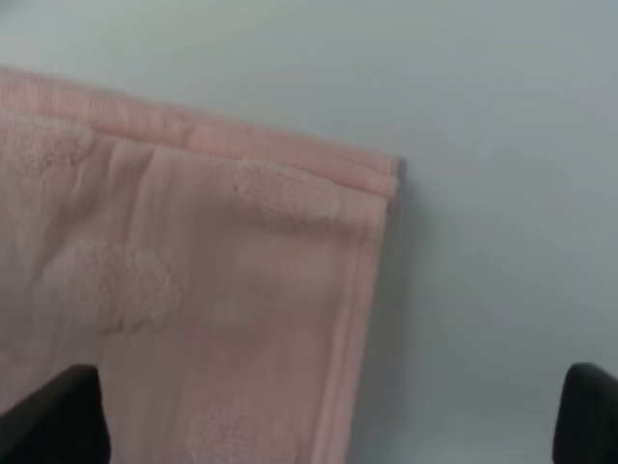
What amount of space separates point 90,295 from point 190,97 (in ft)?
0.262

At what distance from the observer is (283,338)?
206mm

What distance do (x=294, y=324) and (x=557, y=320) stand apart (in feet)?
0.341

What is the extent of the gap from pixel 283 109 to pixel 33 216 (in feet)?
0.319

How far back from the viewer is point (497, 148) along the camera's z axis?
231 mm

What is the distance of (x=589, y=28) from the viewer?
237 mm

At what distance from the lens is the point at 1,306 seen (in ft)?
0.674

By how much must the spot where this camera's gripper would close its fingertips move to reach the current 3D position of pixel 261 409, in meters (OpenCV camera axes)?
(-0.020, 0.030, 0.081)

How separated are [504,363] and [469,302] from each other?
0.027 meters

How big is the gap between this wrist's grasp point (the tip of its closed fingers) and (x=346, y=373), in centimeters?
8.9

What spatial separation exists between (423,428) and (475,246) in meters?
0.071

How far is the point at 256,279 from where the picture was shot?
0.675 feet

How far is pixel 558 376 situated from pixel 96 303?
0.173 metres

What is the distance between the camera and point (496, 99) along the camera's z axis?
232 mm

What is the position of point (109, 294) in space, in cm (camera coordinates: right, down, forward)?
(-6.9, 2.1, 20.1)

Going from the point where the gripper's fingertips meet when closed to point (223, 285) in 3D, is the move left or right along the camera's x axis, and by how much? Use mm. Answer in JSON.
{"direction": "left", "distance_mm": 33}

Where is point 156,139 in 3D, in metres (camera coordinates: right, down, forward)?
(-0.056, -0.034, 0.215)

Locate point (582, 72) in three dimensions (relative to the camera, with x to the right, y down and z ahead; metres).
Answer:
(0.108, -0.064, 0.236)

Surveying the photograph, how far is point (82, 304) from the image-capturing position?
203 millimetres

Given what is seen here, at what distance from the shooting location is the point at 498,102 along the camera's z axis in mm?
232

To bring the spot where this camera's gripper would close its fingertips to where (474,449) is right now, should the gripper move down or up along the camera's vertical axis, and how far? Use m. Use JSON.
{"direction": "down", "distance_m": 0.052}

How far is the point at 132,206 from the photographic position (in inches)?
8.10
